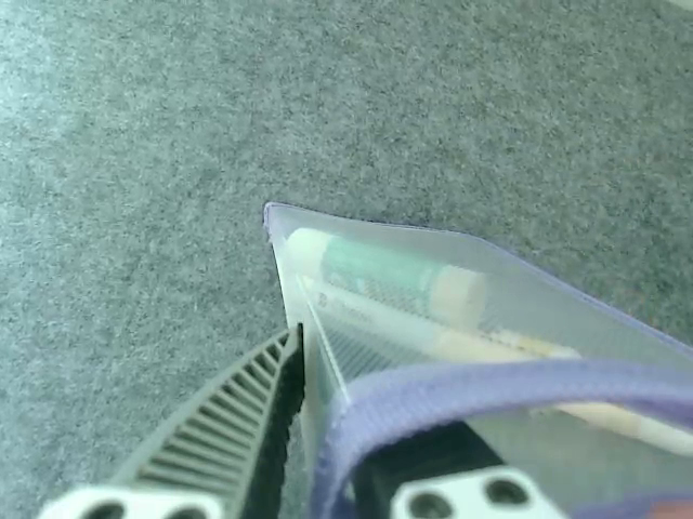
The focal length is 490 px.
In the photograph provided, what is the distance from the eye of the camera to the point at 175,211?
27.0 centimetres

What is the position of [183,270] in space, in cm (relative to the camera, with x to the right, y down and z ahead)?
(-8.7, 0.6, 26.3)

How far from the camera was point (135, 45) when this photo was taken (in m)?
0.29

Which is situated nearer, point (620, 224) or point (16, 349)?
point (16, 349)

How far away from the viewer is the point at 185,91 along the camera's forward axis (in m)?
0.29

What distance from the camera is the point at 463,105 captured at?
33.1cm

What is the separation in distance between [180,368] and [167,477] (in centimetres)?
17.9

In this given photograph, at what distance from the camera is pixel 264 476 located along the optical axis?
89 mm

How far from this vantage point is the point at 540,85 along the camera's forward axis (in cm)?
35.1

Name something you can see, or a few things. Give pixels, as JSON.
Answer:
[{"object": "pouch", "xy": [509, 381]}, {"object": "glue stick", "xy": [379, 276]}]

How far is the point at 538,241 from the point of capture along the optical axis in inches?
12.55

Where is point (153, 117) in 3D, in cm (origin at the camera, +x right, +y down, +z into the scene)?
(-10.9, -8.1, 28.0)

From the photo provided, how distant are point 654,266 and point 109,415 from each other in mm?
348

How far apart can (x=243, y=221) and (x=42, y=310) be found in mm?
109

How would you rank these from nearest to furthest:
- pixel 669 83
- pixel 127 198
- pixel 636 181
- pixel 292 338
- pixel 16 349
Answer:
pixel 292 338 → pixel 16 349 → pixel 127 198 → pixel 636 181 → pixel 669 83

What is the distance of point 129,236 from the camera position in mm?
261

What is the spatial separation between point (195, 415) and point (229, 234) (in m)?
0.18

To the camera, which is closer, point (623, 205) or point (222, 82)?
point (222, 82)
